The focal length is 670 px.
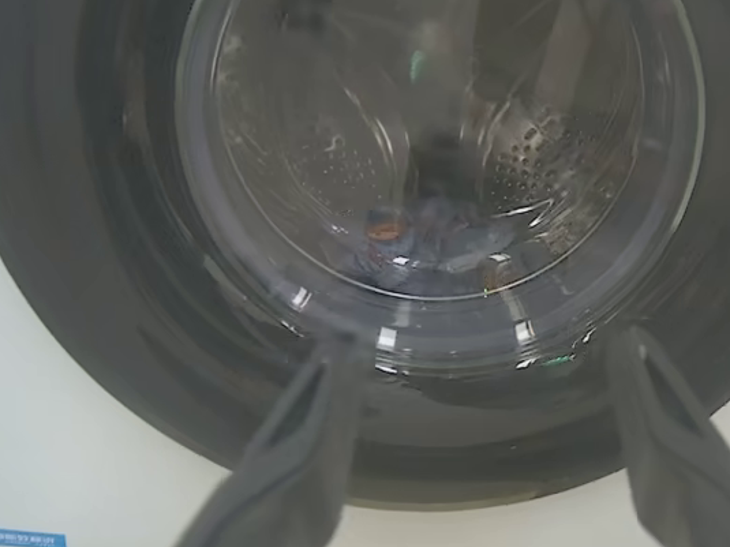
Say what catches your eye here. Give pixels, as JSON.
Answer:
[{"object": "drum", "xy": [438, 246]}]

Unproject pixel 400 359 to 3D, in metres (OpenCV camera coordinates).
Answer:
(0.025, 0.056, 0.439)

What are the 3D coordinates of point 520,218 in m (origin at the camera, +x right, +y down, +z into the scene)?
(0.103, -0.035, 0.429)

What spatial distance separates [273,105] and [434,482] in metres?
0.254

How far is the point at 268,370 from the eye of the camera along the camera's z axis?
42.0 cm

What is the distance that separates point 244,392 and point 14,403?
157 millimetres

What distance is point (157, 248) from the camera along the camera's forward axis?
1.289 feet

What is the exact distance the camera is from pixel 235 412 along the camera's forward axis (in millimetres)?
426

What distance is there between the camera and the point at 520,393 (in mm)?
424

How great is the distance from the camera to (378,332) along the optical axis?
0.447 m

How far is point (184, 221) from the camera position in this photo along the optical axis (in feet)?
1.311

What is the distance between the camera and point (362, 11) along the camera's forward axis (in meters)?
0.366

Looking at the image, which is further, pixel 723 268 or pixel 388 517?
pixel 388 517

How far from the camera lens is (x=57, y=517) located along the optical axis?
524mm

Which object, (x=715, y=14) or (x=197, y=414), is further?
(x=197, y=414)

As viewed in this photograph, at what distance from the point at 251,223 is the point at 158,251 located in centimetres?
5.5

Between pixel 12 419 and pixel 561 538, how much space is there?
397 mm
